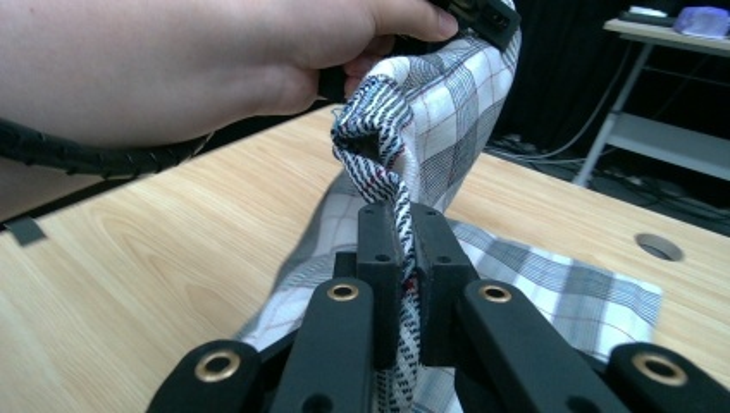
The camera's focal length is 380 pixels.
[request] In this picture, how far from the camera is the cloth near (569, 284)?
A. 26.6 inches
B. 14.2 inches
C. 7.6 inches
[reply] B
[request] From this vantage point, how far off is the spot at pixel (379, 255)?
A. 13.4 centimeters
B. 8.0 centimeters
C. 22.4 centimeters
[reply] B
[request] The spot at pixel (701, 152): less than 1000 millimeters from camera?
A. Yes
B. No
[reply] B
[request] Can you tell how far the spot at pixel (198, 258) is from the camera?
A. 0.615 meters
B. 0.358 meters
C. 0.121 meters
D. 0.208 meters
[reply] B
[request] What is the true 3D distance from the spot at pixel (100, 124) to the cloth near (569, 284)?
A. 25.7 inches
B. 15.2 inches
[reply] B
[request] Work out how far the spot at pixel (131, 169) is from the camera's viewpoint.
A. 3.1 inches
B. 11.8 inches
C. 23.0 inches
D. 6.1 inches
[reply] D
